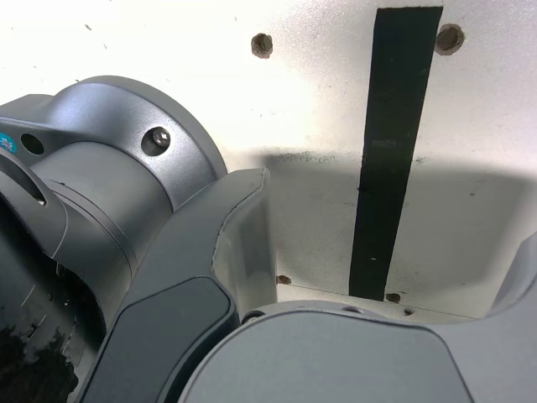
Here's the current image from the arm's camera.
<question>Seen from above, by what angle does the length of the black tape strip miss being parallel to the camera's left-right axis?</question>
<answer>85 deg</answer>
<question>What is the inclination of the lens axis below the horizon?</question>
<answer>49 deg</answer>
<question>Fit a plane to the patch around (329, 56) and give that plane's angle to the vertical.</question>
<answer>90 deg</answer>
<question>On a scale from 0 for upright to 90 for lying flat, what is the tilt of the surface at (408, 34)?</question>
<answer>90 deg</answer>
